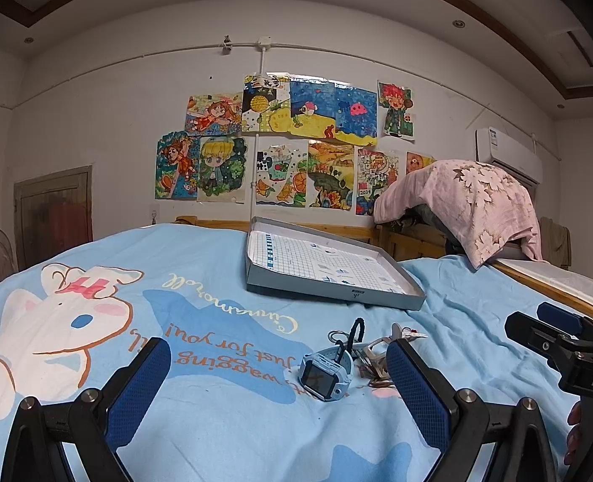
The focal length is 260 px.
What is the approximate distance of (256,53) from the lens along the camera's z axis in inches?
46.91

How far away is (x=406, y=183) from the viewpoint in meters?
1.050

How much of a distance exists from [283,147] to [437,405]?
1.360 meters

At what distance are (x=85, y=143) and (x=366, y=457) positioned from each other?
6.044ft

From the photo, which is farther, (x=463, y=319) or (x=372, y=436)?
(x=463, y=319)

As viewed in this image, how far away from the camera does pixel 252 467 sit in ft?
0.382

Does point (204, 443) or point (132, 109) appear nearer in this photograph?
point (204, 443)

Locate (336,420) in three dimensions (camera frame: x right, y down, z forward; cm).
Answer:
(3.7, 15.0, 17.9)

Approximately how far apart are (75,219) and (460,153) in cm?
252.7

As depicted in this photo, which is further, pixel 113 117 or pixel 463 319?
pixel 113 117

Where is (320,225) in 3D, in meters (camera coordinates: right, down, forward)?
(0.123, -0.083, 1.356)

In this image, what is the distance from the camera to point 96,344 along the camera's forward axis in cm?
16.3

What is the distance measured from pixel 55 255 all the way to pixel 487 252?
227.0 cm

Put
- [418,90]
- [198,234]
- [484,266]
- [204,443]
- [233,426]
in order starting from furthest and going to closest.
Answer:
[418,90]
[484,266]
[198,234]
[233,426]
[204,443]

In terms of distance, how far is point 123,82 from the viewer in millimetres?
1101

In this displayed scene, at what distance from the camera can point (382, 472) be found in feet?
0.386

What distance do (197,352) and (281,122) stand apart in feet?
4.228

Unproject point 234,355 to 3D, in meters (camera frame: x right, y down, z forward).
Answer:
(-0.061, 0.115, 0.237)

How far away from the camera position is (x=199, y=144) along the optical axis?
1.243 metres

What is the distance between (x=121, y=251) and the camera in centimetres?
38.0

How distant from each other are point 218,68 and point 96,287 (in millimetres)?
1404

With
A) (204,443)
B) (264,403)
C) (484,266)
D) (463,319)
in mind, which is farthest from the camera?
(484,266)

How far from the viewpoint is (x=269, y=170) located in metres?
1.314
